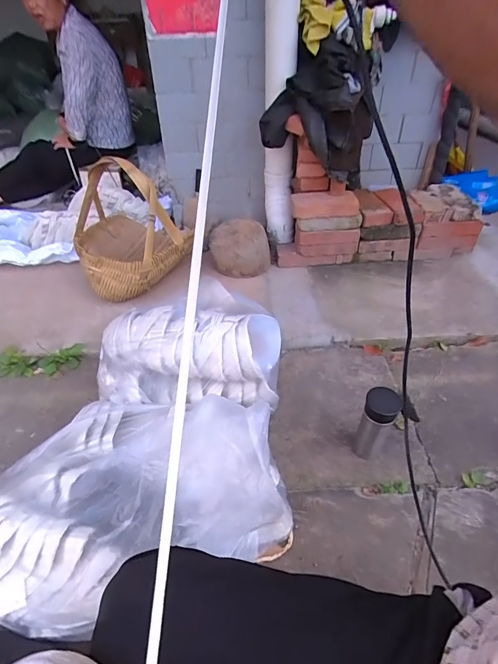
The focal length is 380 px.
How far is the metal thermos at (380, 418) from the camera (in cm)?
90.2
